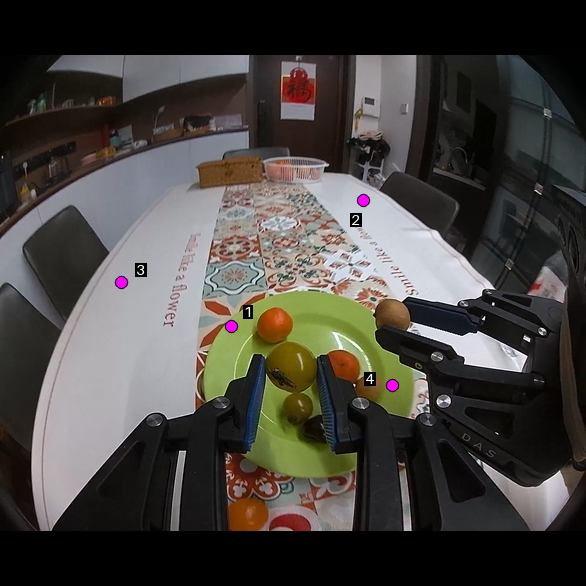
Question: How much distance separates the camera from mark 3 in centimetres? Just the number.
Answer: 34.9

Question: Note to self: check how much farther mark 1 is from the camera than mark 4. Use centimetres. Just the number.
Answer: 4.7

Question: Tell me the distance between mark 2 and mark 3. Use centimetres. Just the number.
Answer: 73.2

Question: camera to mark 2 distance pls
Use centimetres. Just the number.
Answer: 67.8

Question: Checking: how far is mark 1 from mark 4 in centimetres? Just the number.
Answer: 19.2

